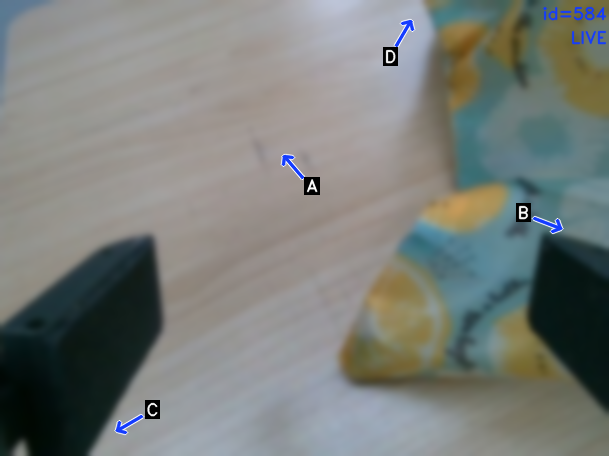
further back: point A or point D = point D
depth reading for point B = 13.5 cm
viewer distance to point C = 15.1 cm
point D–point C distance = 28.1 cm
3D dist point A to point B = 13.1 cm
